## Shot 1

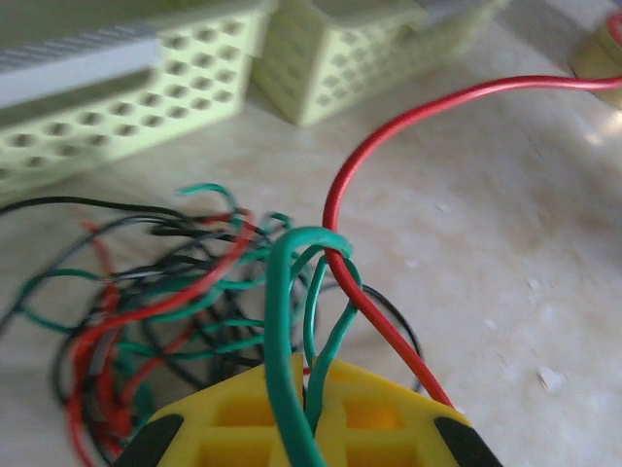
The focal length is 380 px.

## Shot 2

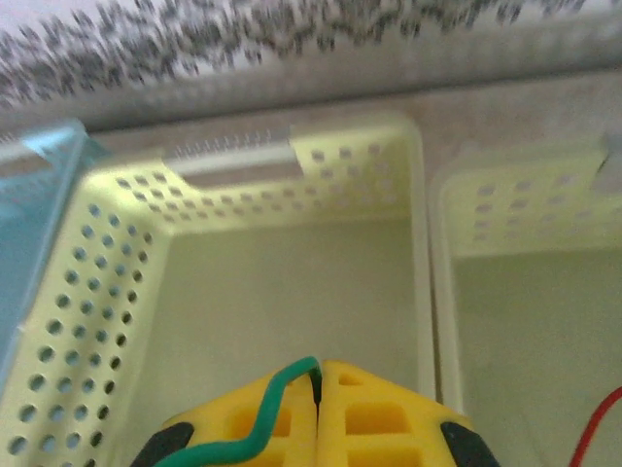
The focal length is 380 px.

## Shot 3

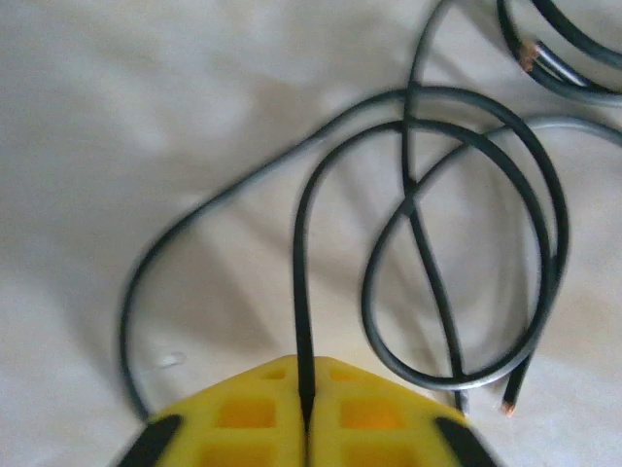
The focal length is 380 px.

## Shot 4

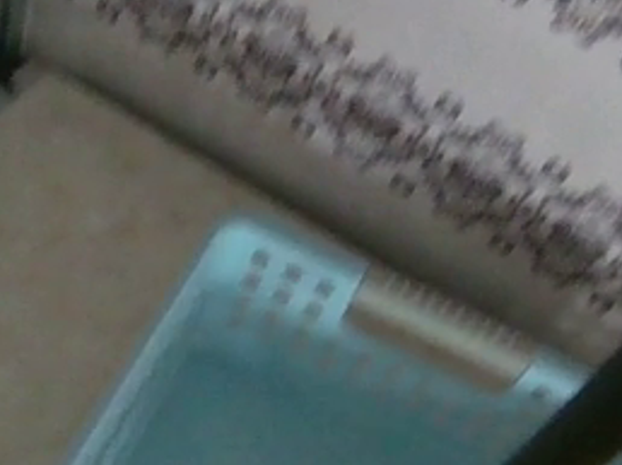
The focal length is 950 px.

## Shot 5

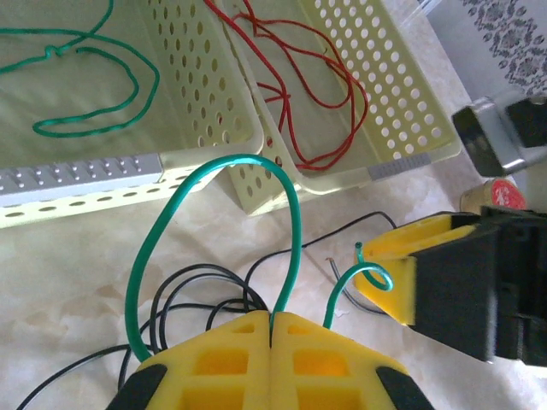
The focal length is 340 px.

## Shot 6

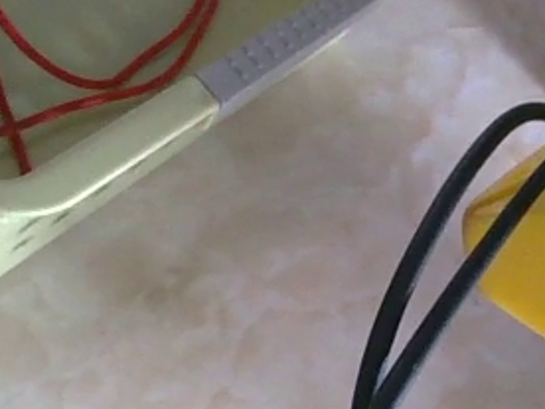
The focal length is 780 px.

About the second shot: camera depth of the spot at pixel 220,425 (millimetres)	63
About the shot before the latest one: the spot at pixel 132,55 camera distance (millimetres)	266
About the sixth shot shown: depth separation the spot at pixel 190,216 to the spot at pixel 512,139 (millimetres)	79
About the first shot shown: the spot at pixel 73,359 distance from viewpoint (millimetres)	144
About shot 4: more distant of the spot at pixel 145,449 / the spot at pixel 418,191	spot at pixel 418,191
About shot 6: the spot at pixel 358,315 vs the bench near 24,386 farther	spot at pixel 358,315
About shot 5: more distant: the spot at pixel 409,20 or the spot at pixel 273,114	spot at pixel 409,20
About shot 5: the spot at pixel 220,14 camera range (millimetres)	211
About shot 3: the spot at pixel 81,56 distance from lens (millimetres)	95
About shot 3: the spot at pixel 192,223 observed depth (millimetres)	97
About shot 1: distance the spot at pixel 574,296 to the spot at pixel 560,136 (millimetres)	150
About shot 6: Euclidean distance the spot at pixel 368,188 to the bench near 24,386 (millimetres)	148
